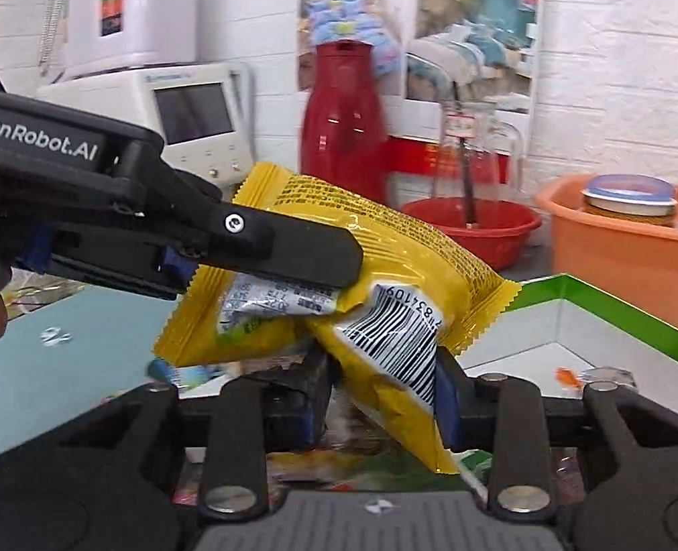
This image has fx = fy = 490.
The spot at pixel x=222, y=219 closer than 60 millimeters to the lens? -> no
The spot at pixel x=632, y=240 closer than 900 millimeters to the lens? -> yes
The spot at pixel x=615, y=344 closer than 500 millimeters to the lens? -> yes
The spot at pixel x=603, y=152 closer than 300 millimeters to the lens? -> no
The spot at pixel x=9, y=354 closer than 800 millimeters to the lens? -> yes
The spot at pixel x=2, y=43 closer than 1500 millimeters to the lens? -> yes
